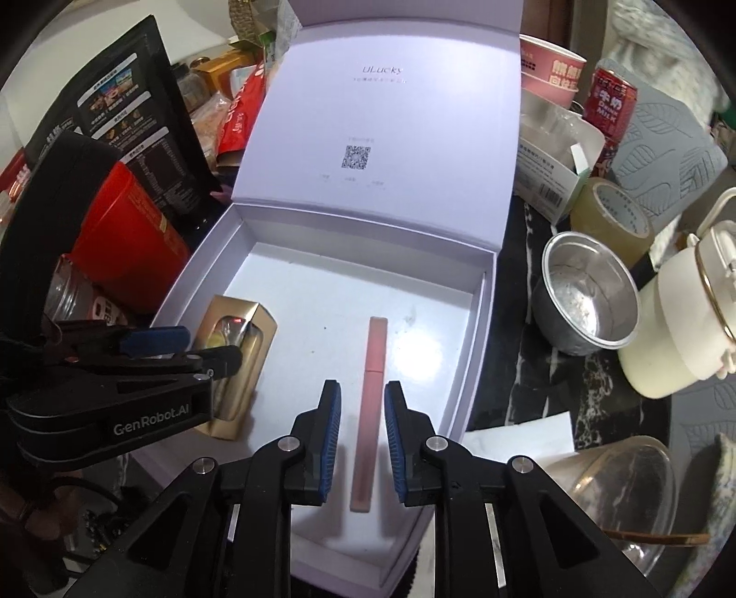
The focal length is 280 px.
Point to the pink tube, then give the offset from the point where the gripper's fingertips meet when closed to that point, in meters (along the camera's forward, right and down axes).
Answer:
(368, 410), offset (0.052, 0.003, 0.028)

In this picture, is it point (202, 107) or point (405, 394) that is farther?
point (202, 107)

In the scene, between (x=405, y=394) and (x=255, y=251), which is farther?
(x=255, y=251)

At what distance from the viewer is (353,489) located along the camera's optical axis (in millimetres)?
157

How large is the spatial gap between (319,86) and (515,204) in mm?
230

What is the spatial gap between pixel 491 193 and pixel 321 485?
18.2 centimetres

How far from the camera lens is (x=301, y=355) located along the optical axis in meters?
0.207

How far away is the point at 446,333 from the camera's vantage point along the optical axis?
202mm

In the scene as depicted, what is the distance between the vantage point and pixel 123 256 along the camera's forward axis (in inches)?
7.05

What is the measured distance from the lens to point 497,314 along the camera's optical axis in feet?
0.682

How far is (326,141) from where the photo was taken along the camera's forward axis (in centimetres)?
18.6

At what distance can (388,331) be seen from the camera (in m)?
0.208

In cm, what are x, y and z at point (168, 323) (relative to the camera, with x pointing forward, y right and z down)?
(18.7, -15.4, 0.8)

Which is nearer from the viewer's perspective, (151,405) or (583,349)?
(151,405)

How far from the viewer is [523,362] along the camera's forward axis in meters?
0.187

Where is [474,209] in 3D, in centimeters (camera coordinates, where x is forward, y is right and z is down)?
(16.4, 7.3, -6.7)

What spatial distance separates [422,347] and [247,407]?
0.137 meters

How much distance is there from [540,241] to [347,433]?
0.810 ft
